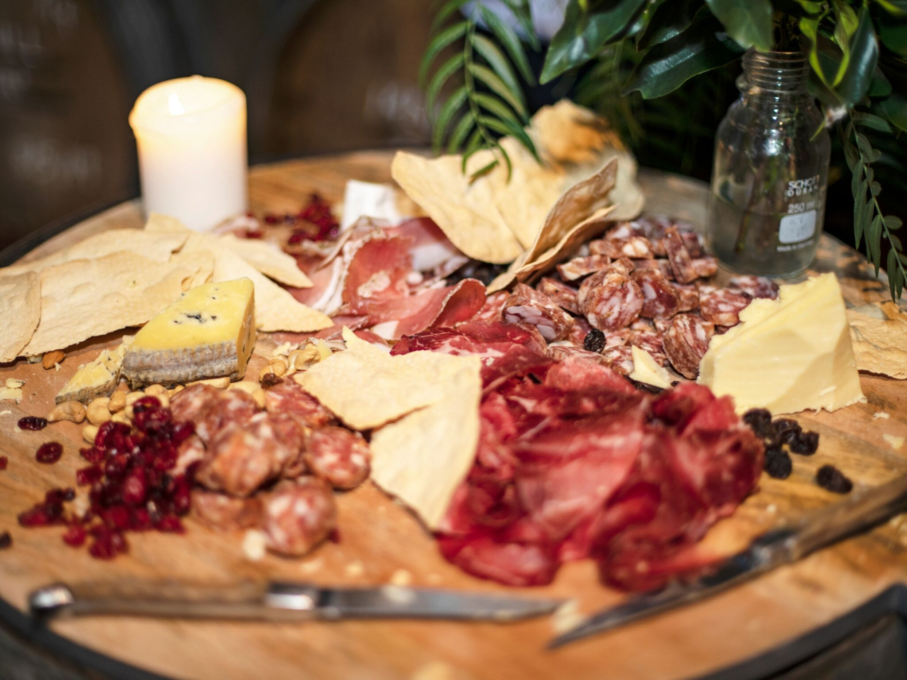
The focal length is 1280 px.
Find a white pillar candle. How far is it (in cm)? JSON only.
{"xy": [192, 149], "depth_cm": 81.3}
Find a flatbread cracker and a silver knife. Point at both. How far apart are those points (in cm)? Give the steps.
Flatbread cracker: at (382, 382), depth ≈ 64.1 cm
Silver knife: at (278, 603), depth ≈ 54.0 cm
Offset in the image plane ≈ 9.8 cm
Depth offset = 64.1 − 54.0 = 10.1 cm
Total distance = √(offset in the image plane² + depth offset²) = √(9.8² + 10.1²) = 14.1 cm
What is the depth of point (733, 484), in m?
0.592
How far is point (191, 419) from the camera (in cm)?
63.3
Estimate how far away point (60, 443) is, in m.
0.640
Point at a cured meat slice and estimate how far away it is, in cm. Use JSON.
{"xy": [298, 516], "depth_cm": 57.0}
